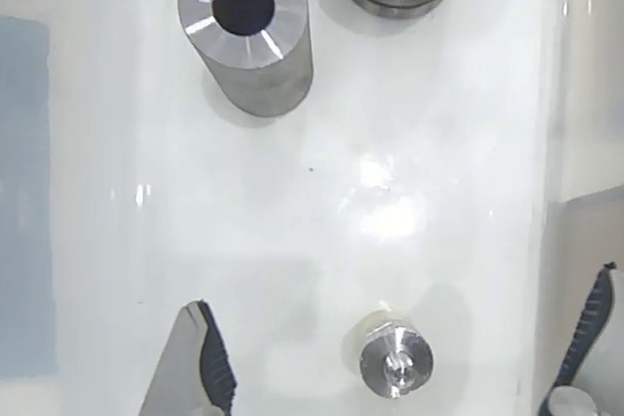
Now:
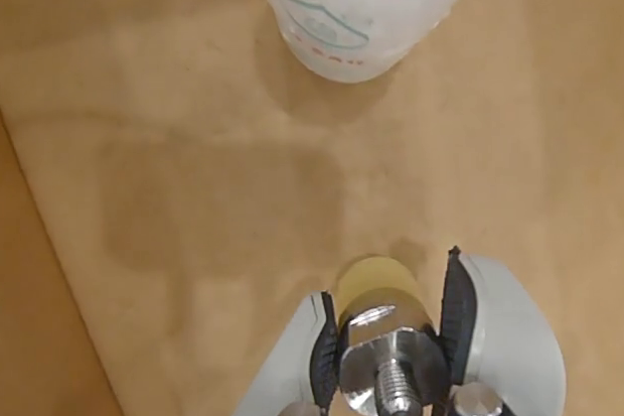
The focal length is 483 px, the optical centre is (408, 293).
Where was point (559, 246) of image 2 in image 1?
out of view
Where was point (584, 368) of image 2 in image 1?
out of view
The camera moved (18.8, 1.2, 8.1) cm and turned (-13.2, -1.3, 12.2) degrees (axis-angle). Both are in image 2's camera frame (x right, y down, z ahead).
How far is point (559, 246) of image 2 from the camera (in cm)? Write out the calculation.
Match in image 1: out of view, so can't triangulate
Depth by eye ~ 16.3 cm
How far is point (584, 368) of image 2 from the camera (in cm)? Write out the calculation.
Match in image 1: out of view, so can't triangulate
Depth by eye ~ 17.9 cm
